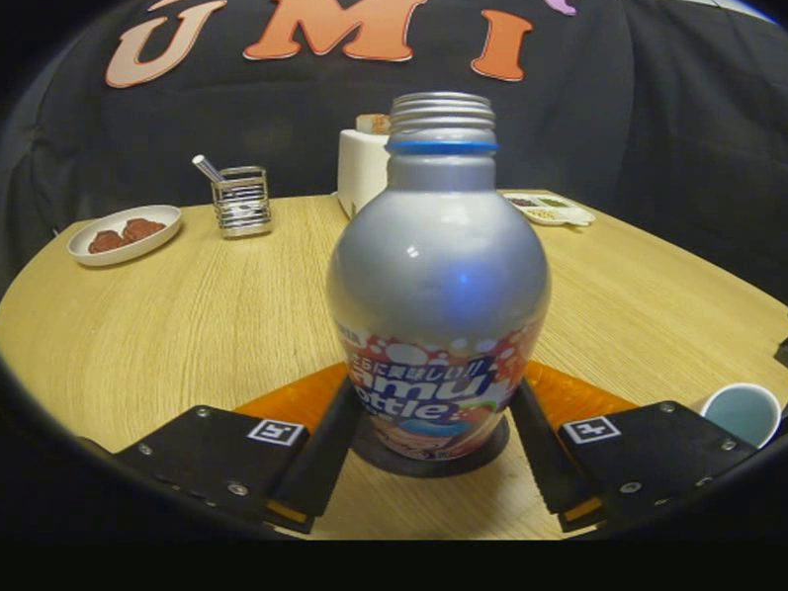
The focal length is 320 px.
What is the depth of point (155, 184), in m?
0.447
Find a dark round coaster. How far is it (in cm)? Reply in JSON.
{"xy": [380, 457], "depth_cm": 12.8}
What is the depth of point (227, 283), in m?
0.258
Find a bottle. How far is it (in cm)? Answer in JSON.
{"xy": [437, 286], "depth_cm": 7.4}
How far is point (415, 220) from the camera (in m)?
0.078
